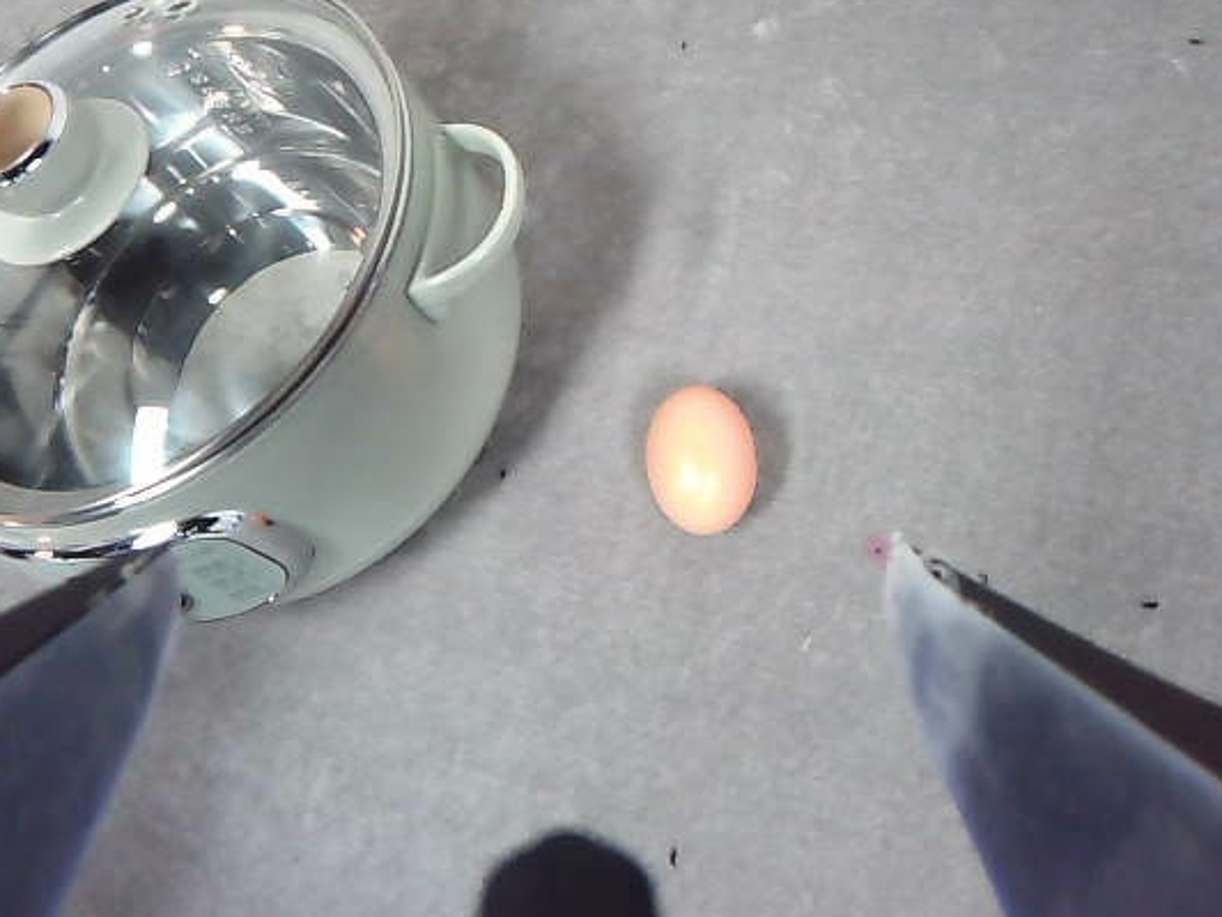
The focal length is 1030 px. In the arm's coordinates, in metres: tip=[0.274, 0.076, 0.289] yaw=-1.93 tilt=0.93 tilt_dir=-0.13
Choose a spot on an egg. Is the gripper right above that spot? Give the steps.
Egg: at (699, 447)
Going straight down, the gripper lands at: (772, 828)
Error right in the picture ≈ -0.009 m
Error up in the picture ≈ 0.127 m
Picture right, in the arm's axes = (cos(yaw), sin(yaw)) = (cos(-1.93), sin(-1.93)) = (-0.352, -0.936)
Picture up, in the arm's axes = (-sin(yaw), cos(yaw)) = (0.936, -0.352)
Move = error right * picture right + error up * picture up = -0.009 * (-0.352, -0.936) + 0.127 * (0.936, -0.352) = (0.122, -0.036) m
New position = tip + move = (0.274, 0.076) + (0.122, -0.036) = (0.396, 0.040) m
Distance to move = sqrt(0.122^2 + (-0.036)^2) = 0.127 m
Lined up (within 0.02 m)? 0.127 >= 0.02, so no
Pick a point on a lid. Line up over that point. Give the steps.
Lid: at (132, 244)
Going straight down, the gripper lands at: (772, 828)
Error right in the picture ≈ -0.261 m
Error up in the picture ≈ 0.245 m
Picture right, in the arm's axes = (cos(yaw), sin(yaw)) = (cos(-1.93), sin(-1.93)) = (-0.352, -0.936)
Picture up, in the arm's axes = (-sin(yaw), cos(yaw)) = (0.936, -0.352)
Move = error right * picture right + error up * picture up = -0.261 * (-0.352, -0.936) + 0.245 * (0.936, -0.352) = (0.321, 0.158) m
New position = tip + move = (0.274, 0.076) + (0.321, 0.158) = (0.595, 0.234) m
Distance to move = sqrt(0.321^2 + 0.158^2) = 0.358 m
Already lined up (within 0.02 m)? 0.358 >= 0.02, so no
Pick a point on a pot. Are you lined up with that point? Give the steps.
Pot: at (187, 304)
Going straight down, the gripper lands at: (772, 828)
Error right in the picture ≈ -0.249 m
Error up in the picture ≈ 0.231 m
Picture right, in the arm's axes = (cos(yaw), sin(yaw)) = (cos(-1.93), sin(-1.93)) = (-0.352, -0.936)
Picture up, in the arm's axes = (-sin(yaw), cos(yaw)) = (0.936, -0.352)
Move = error right * picture right + error up * picture up = -0.249 * (-0.352, -0.936) + 0.231 * (0.936, -0.352) = (0.304, 0.152) m
New position = tip + move = (0.274, 0.076) + (0.304, 0.152) = (0.578, 0.228) m
Distance to move = sqrt(0.304^2 + 0.152^2) = 0.340 m
Lined up (within 0.02 m)? 0.340 >= 0.02, so no
